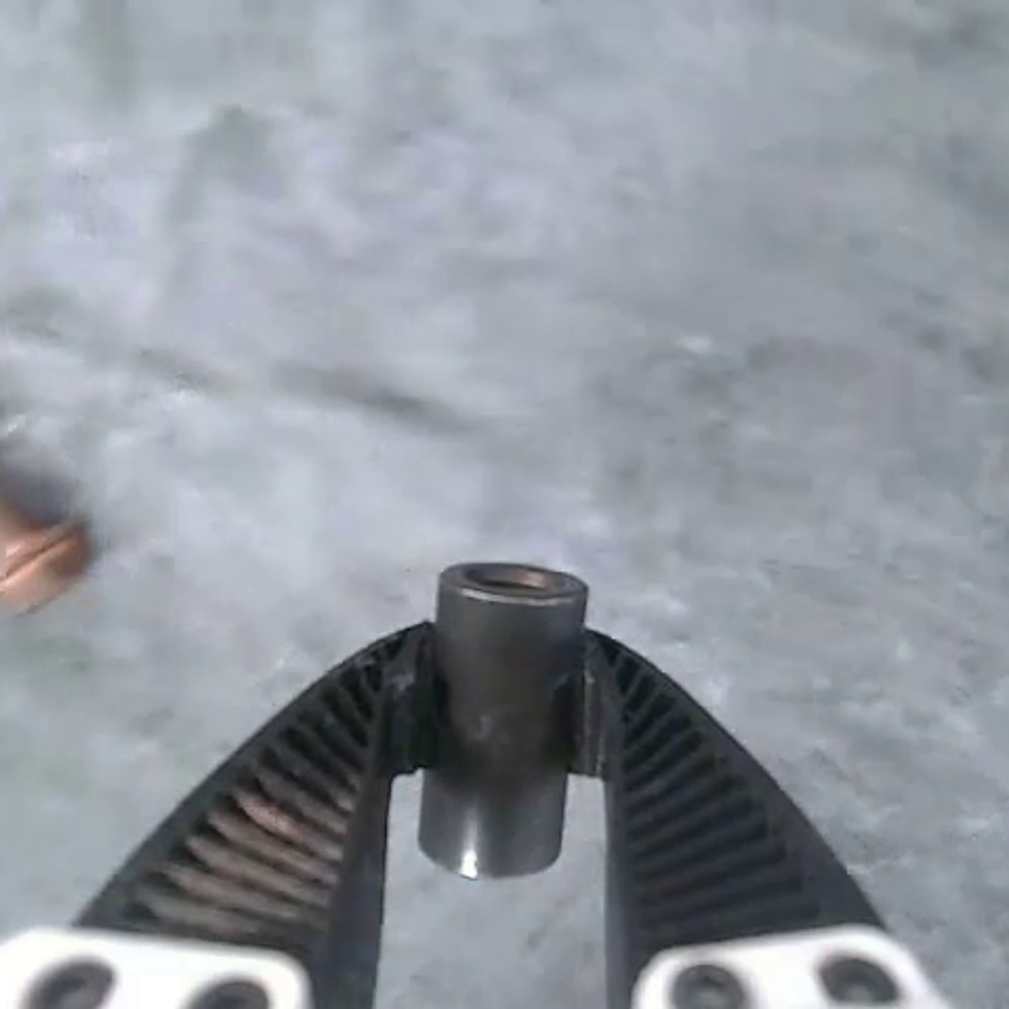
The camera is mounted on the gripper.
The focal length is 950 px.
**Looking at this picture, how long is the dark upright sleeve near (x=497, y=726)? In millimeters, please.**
About 40 mm

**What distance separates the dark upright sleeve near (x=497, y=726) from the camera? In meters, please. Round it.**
About 0.12 m

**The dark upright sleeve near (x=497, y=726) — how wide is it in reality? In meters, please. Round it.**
About 0.02 m

